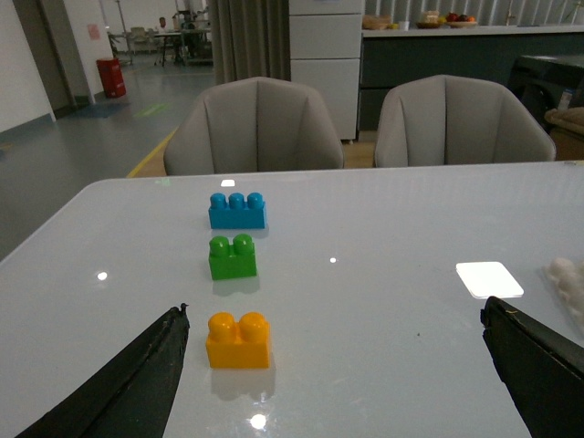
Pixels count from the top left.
Query: What depth does the camera see the yellow block at in inches?
Result: 14.7
Query: teleop here, will the yellow block fit between the pads at 1.3 in open?
Result: no
